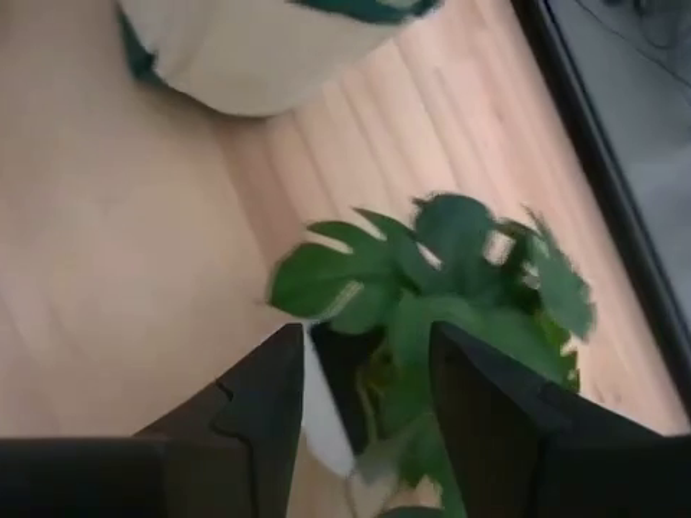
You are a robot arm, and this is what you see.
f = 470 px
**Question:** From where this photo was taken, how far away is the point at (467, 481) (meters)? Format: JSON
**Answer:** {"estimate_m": 0.086}

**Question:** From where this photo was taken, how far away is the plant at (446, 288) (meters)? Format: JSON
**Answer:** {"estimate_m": 0.141}

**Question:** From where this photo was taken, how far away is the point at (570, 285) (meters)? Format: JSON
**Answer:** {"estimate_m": 0.156}

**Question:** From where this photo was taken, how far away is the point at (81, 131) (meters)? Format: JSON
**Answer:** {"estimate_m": 0.207}

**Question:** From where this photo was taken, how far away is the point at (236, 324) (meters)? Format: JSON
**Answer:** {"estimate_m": 0.224}

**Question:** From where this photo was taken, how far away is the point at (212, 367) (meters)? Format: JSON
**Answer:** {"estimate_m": 0.214}

